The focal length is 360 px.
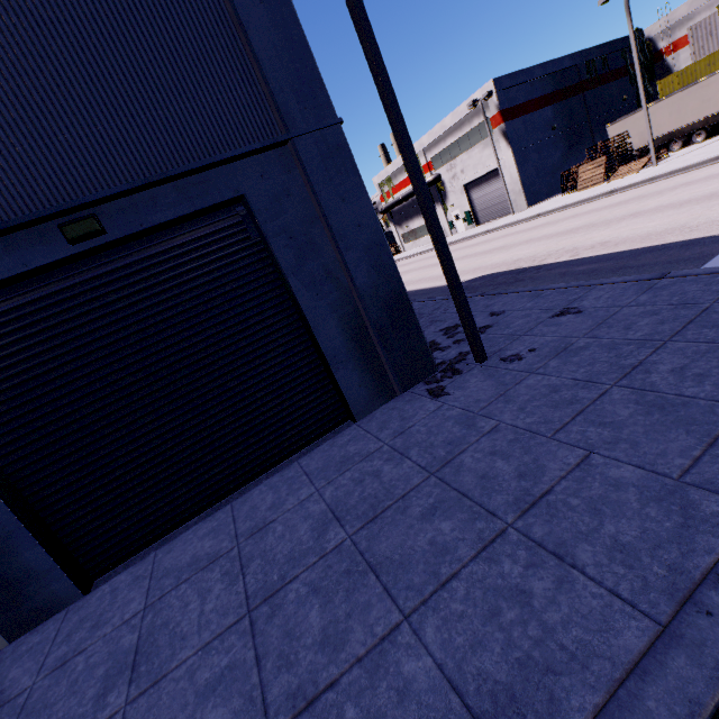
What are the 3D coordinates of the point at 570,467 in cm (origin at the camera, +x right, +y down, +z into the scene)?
(217, 112, 371)

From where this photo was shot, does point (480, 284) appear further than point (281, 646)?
Yes

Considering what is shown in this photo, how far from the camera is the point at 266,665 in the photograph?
10.3 feet

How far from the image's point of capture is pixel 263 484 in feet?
20.1

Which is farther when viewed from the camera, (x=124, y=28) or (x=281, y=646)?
(x=124, y=28)

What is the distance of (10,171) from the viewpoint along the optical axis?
4.67 meters

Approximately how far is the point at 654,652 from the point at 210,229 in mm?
6928

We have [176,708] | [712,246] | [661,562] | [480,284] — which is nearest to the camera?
[661,562]

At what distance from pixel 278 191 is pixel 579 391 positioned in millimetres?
5528

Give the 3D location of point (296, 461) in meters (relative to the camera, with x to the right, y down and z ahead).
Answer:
(-1.13, 1.81, 6.41)

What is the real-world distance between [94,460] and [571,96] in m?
45.9

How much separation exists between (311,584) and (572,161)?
43.5 meters

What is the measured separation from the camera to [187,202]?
18.1 ft

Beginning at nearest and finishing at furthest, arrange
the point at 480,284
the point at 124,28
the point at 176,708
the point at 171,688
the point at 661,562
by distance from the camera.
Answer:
the point at 661,562 → the point at 176,708 → the point at 171,688 → the point at 124,28 → the point at 480,284

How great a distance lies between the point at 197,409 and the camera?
20.2ft

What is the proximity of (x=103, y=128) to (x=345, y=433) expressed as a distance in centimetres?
586

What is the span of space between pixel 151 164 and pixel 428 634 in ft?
21.8

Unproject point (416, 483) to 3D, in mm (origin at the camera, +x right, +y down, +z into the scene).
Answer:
(709, 1551, 4492)

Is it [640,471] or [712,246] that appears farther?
[712,246]

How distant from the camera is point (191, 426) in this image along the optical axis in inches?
242

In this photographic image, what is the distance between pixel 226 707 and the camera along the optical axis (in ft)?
9.66

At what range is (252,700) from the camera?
291cm

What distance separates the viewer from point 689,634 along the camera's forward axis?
2160 mm
